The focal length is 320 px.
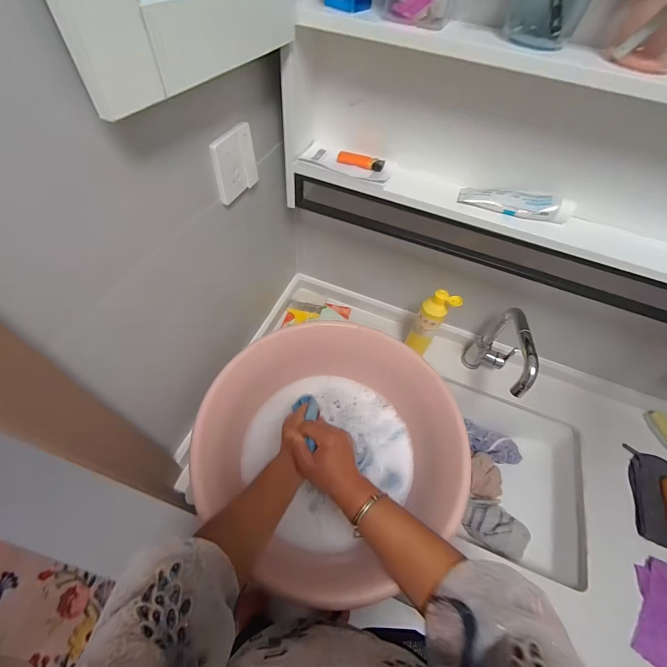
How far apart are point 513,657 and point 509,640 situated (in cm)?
1.5

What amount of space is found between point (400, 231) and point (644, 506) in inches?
28.67

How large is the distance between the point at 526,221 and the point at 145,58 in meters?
0.520

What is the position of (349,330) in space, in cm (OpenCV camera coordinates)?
(3.1, -0.6, 63.7)

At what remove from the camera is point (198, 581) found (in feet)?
1.042

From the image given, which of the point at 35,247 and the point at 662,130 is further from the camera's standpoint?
the point at 662,130

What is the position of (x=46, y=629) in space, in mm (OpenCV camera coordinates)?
(-947, 977, 1063)

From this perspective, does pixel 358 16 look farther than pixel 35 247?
Yes

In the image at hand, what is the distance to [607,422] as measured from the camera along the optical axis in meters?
0.736

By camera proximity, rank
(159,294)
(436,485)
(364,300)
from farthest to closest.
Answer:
(364,300) > (436,485) > (159,294)

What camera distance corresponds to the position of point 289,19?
15.55 inches

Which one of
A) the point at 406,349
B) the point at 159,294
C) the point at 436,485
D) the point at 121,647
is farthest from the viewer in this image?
the point at 406,349

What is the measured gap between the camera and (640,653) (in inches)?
20.46

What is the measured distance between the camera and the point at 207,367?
565 millimetres

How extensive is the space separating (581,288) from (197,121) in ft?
2.081

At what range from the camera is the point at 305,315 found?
852 mm

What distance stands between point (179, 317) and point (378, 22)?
47.0cm

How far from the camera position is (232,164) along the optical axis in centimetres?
46.4

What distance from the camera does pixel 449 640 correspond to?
0.322m

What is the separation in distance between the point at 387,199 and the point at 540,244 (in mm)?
251

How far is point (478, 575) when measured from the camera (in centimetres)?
33.7

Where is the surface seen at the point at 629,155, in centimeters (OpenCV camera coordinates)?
(47.4, -28.5, 51.6)

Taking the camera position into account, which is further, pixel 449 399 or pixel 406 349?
pixel 406 349
